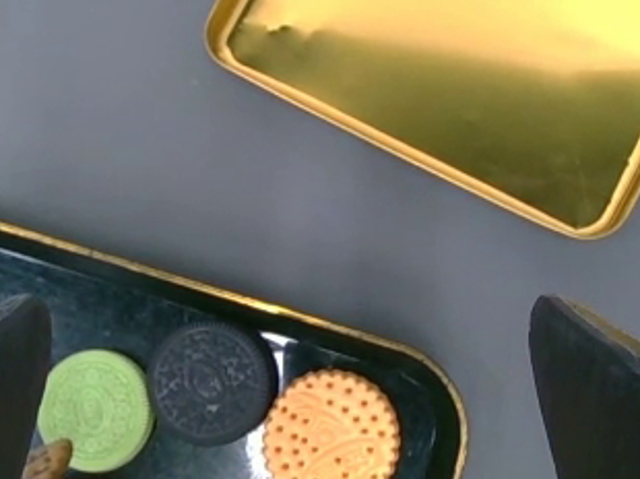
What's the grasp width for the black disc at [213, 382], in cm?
Approximately 4.6 cm.
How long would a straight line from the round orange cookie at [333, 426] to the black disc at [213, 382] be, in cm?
About 4.5 cm.
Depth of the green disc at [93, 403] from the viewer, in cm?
Close to 29.7 cm.
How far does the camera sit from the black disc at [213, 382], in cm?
The camera is 28.8 cm from the black disc at [213, 382].
